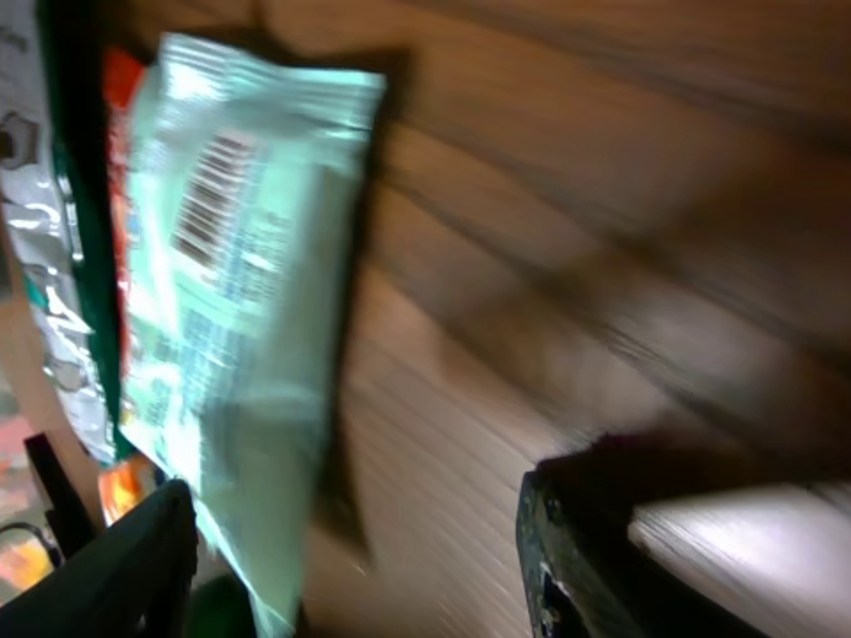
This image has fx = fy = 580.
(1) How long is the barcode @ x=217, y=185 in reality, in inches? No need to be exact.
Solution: Around 1in
